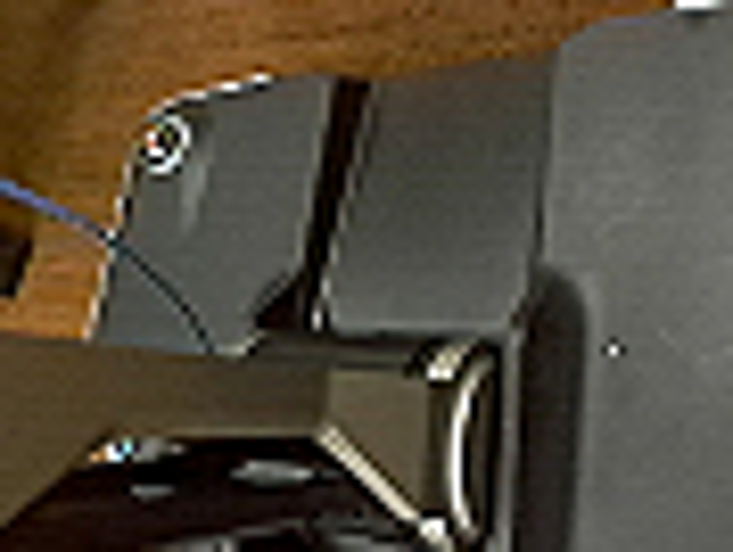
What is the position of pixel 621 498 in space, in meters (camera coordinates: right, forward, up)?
(0.148, 0.419, -0.129)

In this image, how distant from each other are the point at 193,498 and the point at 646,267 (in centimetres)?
29.4

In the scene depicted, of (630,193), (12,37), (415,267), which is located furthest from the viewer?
(12,37)

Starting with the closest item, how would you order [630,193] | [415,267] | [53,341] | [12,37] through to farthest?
1. [53,341]
2. [630,193]
3. [415,267]
4. [12,37]

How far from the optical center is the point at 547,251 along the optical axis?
1.565 ft

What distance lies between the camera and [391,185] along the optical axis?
60.9 centimetres

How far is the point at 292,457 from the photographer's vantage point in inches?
14.57

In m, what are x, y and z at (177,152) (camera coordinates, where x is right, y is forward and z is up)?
(-0.168, 0.680, 0.111)

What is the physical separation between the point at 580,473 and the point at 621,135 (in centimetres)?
21.6

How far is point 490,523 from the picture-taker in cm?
42.6

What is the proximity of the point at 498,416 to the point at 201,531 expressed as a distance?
7.65 inches

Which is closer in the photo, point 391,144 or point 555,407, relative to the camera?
point 555,407

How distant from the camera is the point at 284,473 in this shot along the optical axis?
1.207ft

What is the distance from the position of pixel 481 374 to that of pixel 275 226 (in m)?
0.253

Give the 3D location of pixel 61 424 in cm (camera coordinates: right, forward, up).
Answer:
(-9.0, 22.5, -4.4)

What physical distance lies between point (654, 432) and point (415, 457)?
0.475 feet

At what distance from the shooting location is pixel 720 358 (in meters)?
0.415

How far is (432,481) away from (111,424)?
0.674 feet

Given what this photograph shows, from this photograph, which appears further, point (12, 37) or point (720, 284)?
point (12, 37)

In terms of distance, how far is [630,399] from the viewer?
0.431 m

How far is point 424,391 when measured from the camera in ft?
1.289

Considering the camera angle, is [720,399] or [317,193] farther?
[317,193]

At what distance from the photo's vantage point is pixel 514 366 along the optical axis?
439 millimetres
